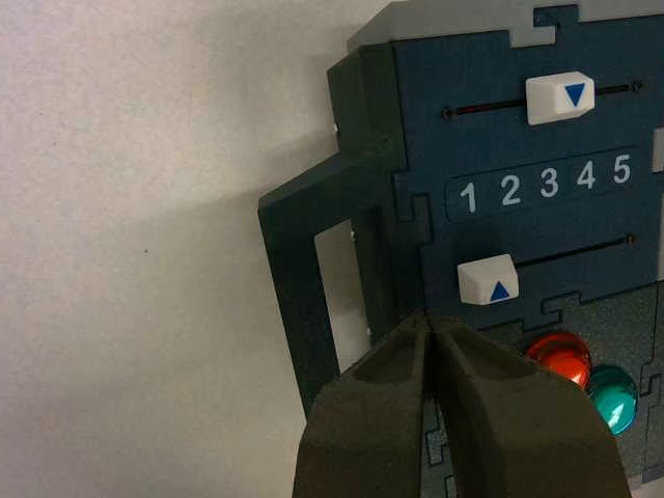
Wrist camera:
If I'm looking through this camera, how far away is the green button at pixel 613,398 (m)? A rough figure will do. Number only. 0.18
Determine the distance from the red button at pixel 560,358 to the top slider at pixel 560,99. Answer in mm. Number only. 94
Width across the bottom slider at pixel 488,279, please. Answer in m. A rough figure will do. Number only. 0.02
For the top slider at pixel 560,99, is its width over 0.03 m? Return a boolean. false
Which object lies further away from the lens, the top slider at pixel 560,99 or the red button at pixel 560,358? red button
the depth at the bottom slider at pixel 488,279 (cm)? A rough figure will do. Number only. 14
